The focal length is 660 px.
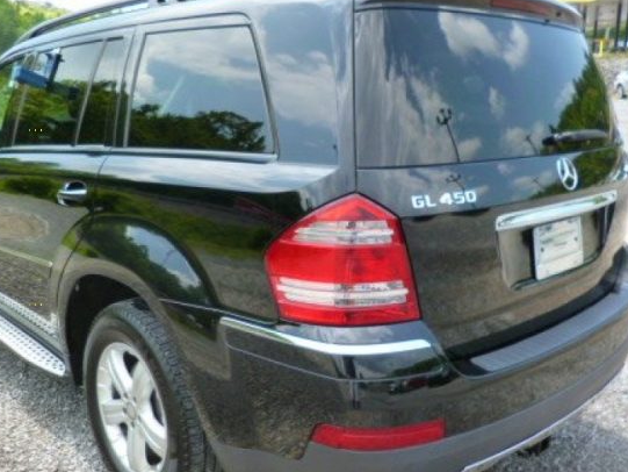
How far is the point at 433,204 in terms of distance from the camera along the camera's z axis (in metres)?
1.89

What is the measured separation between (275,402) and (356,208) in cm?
62

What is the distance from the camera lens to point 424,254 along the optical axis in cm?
187

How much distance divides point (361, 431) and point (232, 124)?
1034 mm

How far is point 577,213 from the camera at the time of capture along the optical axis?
7.89ft

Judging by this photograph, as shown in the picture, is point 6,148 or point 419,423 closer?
point 419,423

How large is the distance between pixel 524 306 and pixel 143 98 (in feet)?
5.16

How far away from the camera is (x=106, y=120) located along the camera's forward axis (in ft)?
8.71

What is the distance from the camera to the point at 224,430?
2063 millimetres

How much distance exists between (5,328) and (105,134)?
1.39 m

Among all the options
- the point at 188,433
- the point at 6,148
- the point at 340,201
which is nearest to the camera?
the point at 340,201

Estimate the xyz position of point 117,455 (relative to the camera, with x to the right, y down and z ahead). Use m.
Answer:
(-0.78, 0.87, 2.56)

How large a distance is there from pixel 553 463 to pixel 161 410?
5.64 feet

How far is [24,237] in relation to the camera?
3083 millimetres

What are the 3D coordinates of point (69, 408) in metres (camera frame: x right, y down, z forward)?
(-1.26, 0.88, 3.28)

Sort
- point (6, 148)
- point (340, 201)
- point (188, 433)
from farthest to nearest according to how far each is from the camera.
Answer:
point (6, 148) → point (188, 433) → point (340, 201)

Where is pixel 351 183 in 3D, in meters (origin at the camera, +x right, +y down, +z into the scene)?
(0.10, -0.14, 1.82)

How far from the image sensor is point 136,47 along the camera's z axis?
260 cm

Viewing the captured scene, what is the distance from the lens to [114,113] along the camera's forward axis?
2.62 meters

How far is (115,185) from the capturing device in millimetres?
2422

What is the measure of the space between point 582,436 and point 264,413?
187 centimetres

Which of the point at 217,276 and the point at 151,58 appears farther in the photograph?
the point at 151,58

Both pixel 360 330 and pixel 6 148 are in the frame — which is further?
pixel 6 148
